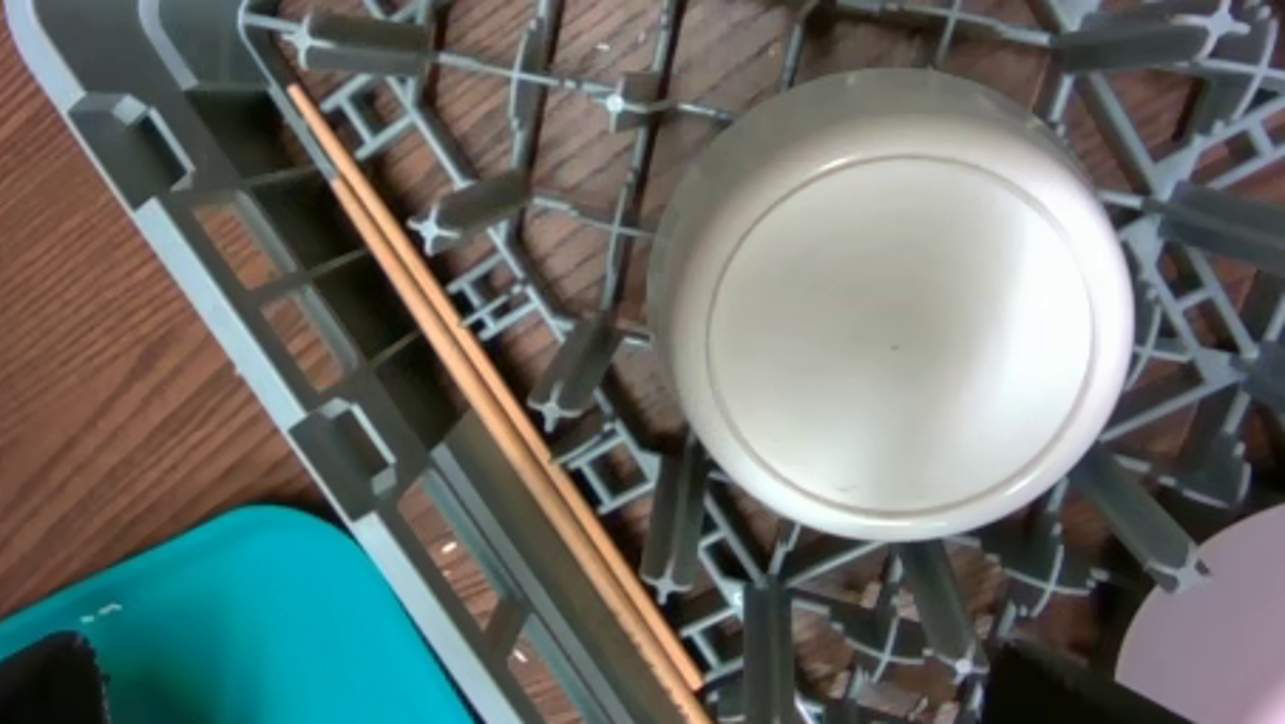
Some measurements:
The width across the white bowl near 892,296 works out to 0.096 m.
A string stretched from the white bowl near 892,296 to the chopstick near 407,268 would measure 0.159 m.
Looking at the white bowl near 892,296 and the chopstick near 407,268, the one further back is the chopstick.
